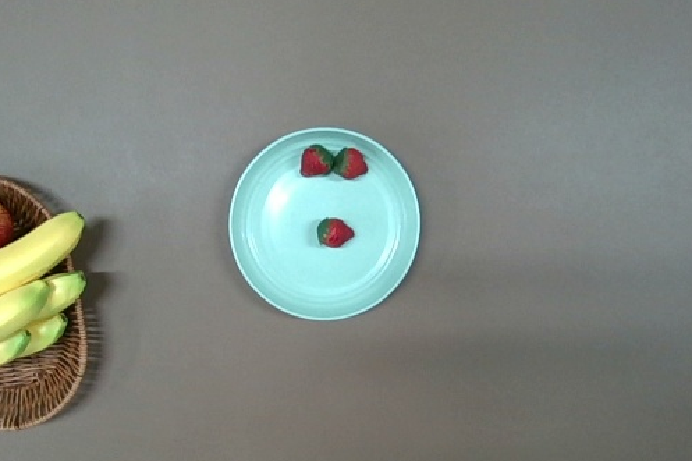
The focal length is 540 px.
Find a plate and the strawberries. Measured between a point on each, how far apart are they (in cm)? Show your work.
Plate: pixel (270, 236), depth ~ 58.2 cm
Strawberries: pixel (316, 162), depth ~ 54.2 cm
Difference in the image plane ~ 8.5 cm
Depth difference = 58.2 - 54.2 = 4.0 cm
Straight-line distance = sqrt(difference in the image plane**2 + depth difference**2) = sqrt(8.5**2 + 4.0**2) = 9.4 cm
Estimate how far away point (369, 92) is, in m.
0.562
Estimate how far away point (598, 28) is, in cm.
55.2
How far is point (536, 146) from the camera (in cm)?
57.1
